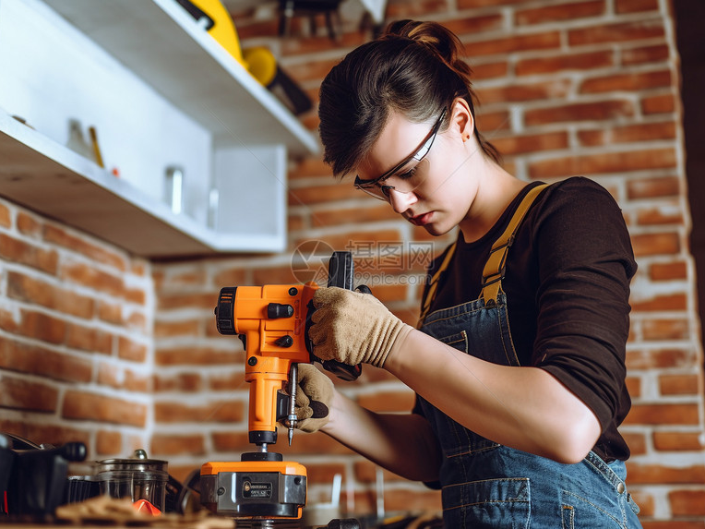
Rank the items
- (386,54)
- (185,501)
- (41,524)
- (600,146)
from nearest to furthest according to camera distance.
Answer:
(41,524)
(386,54)
(185,501)
(600,146)

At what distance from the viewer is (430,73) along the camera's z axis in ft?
4.08

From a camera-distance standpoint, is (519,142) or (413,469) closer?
(413,469)

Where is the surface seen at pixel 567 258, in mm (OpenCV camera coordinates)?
(304, -9, 1038)

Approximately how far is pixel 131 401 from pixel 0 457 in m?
1.13

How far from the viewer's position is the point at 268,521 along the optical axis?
3.58 feet

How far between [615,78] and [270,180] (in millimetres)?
979

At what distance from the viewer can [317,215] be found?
6.95 ft

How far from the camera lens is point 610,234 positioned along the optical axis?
107 cm

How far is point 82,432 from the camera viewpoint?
176 cm

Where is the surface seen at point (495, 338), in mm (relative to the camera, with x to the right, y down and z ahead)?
(233, 120, 1190)

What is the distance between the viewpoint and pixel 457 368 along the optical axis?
3.36ft

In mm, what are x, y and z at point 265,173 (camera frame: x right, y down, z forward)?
(-252, -264, 2129)

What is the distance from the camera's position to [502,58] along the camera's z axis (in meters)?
2.03

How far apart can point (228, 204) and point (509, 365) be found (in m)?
1.19

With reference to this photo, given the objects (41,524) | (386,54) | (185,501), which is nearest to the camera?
(41,524)

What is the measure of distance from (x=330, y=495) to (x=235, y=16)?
57.5 inches

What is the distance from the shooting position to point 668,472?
1.71 m

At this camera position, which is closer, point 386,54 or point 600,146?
point 386,54

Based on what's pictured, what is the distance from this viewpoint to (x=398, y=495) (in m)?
1.90

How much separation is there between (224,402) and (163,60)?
92cm

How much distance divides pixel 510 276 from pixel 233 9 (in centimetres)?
151

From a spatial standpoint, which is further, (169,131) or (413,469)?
(169,131)
